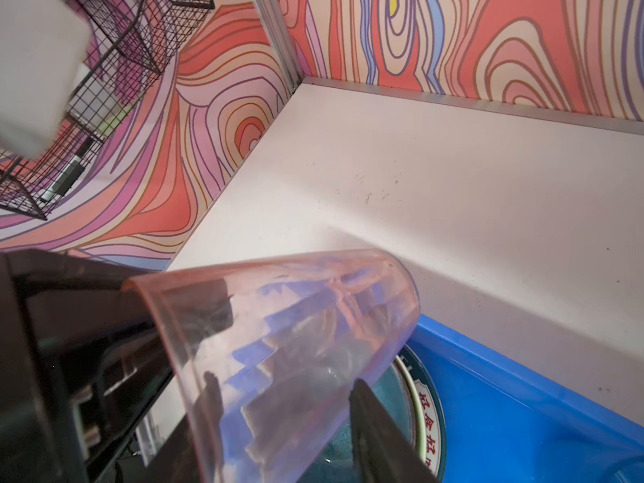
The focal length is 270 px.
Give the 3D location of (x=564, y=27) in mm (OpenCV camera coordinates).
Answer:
(303, -254, 389)

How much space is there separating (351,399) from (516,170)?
44.7 centimetres

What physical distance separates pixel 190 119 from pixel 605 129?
0.676 m

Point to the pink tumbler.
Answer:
(312, 301)

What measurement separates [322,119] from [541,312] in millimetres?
476

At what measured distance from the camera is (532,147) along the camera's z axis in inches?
17.00

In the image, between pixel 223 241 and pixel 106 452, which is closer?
pixel 106 452

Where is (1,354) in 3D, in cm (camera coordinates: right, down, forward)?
(-7.1, 2.4, 5.1)

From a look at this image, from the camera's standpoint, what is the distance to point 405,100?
541mm

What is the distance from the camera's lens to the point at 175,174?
0.554 meters

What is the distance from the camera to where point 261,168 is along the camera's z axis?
22.94 inches

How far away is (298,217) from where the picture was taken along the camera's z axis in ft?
1.634

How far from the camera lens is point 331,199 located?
0.494 meters

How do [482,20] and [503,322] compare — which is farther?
[482,20]

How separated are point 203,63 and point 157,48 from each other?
3.70 inches

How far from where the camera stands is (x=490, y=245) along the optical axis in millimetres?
391

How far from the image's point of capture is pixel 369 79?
23.61 inches
